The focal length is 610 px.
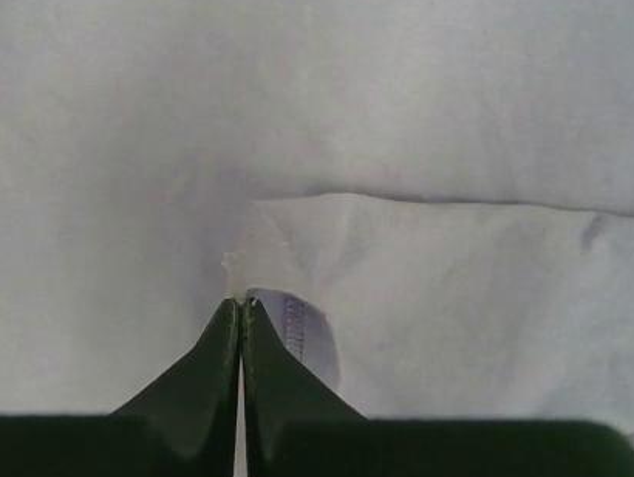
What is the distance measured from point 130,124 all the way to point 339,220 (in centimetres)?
8.3

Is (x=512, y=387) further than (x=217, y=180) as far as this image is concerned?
Yes

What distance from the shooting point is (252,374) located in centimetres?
9.6

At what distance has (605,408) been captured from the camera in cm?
24.8

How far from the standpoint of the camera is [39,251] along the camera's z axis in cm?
21.6

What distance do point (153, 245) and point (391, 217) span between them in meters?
0.088

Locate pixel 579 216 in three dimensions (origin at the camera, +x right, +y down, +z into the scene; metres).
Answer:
(0.095, -0.008, 0.234)

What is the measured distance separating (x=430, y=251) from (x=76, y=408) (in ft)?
0.484

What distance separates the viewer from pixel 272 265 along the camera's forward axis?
0.725 feet

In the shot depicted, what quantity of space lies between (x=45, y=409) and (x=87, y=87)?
4.87 inches

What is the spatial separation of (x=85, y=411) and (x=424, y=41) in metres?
0.187

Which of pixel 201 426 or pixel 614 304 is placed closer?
pixel 201 426

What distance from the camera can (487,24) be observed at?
0.725 ft

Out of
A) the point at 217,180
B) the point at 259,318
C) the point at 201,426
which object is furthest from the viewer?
the point at 217,180

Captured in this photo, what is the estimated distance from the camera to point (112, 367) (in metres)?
0.225

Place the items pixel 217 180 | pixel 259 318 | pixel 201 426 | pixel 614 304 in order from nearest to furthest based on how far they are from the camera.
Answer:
pixel 201 426
pixel 259 318
pixel 217 180
pixel 614 304

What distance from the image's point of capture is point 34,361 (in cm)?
22.2

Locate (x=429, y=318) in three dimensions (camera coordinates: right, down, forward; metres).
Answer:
(0.041, 0.030, 0.234)

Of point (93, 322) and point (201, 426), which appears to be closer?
point (201, 426)

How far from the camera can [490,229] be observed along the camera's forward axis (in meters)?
0.231

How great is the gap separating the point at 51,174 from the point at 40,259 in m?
0.032

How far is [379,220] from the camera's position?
22.7 centimetres

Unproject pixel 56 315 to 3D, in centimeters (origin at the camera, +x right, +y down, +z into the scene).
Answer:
(-9.8, 2.9, 22.0)
